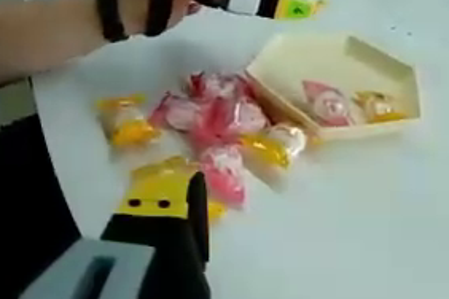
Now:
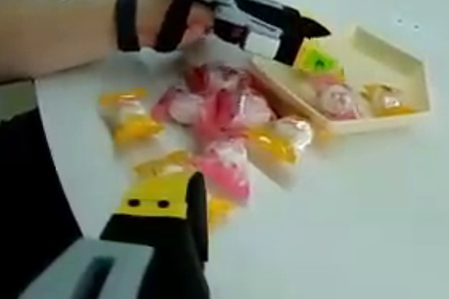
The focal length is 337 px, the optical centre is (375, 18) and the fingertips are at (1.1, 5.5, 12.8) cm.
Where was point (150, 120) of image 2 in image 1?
[147, 125]
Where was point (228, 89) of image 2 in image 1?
[224, 97]
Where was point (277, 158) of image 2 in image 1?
[271, 163]
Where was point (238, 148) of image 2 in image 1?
[232, 154]
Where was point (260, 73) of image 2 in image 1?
[254, 81]
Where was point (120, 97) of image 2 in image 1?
[118, 103]
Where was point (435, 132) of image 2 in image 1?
[428, 139]
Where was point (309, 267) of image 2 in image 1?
[303, 270]
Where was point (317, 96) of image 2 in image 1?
[309, 102]
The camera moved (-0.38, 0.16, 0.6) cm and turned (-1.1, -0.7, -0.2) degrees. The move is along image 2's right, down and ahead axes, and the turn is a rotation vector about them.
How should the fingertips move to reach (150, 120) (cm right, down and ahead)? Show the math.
In image 1: (147, 125)
Lens distortion: too large to triangulate
Depth ≈ 22.1 cm
Right of the camera ≈ -18.5 cm
Down from the camera ≈ 8.3 cm
From the fingertips = (right, down, depth) − fingertips = (-18.5, 8.3, 22.1) − (1.1, 5.5, 12.8) = (-19.6, 2.8, 9.3) cm
Between the fingers? no
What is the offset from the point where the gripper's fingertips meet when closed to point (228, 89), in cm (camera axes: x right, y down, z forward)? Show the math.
In image 1: (224, 97)
Lens distortion: too large to triangulate
Depth ≈ 28.6 cm
Right of the camera ≈ -13.7 cm
Down from the camera ≈ 6.6 cm
From the fingertips = (right, down, depth) − fingertips = (-13.7, 6.6, 28.6) − (1.1, 5.5, 12.8) = (-14.8, 1.1, 15.8) cm
Between the fingers? no
